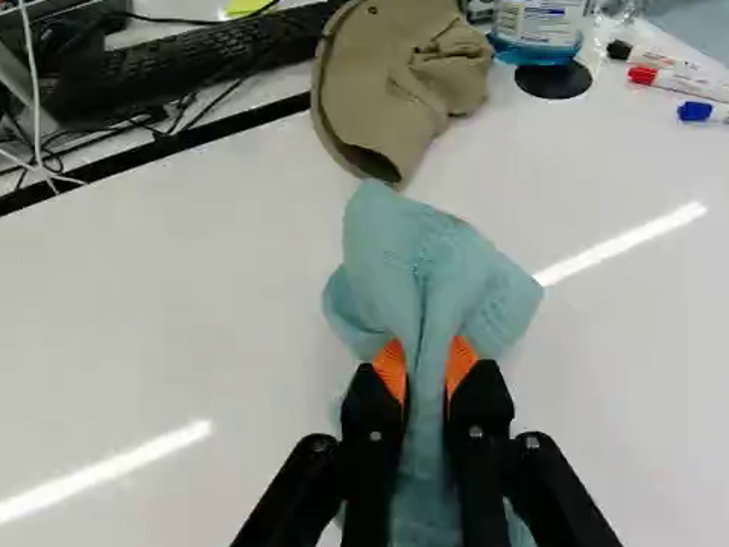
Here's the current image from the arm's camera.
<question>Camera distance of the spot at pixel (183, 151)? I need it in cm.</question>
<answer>about 46.3 cm</answer>
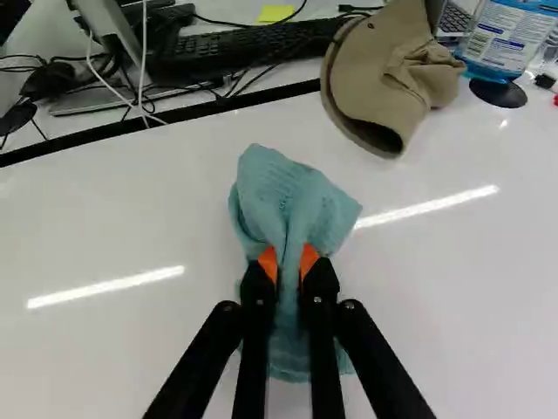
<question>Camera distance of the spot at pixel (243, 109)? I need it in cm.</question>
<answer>about 33.5 cm</answer>
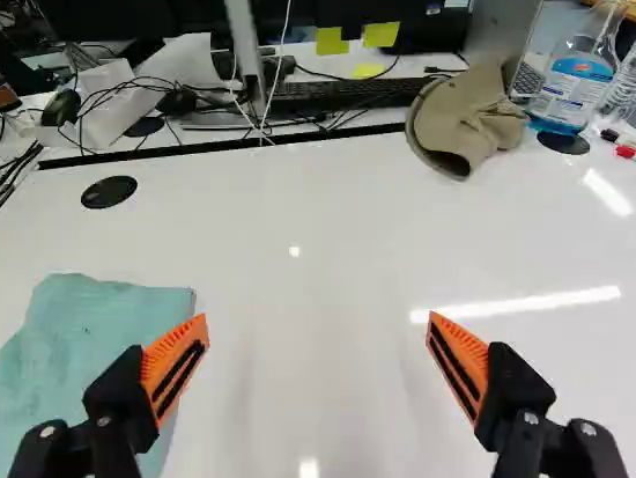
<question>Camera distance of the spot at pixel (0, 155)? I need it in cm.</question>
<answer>about 64.0 cm</answer>
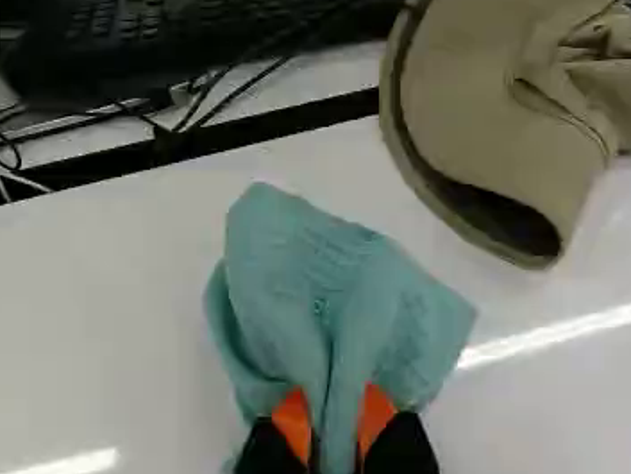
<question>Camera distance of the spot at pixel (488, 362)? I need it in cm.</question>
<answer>about 21.4 cm</answer>
